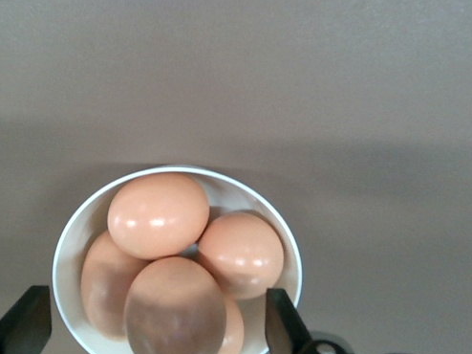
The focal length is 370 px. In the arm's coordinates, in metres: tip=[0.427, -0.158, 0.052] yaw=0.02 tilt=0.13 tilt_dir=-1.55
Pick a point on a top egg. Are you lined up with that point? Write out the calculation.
Top egg: at (173, 316)
Spot straight below the gripper: (161, 296)
Error right in the picture: about 0.006 m
Error up in the picture: about 0.001 m
Picture right, in the arm's axes = (cos(yaw), sin(yaw)) = (cos(0.02), sin(0.02)) = (1.000, 0.020)
Picture up, in the arm's axes = (-sin(yaw), cos(yaw)) = (-0.020, 1.000)
Move = error right * picture right + error up * picture up = 0.006 * (1.000, 0.020) + 0.001 * (-0.020, 1.000) = (0.006, 0.001) m
Goal = tip + move = (0.427, -0.158) + (0.006, 0.001) = (0.433, -0.157) m
Length of the move = sqrt(0.006^2 + 0.001^2) = 0.006 m
Lined up (within 0.02 m)? 0.006 < 0.02, so yes
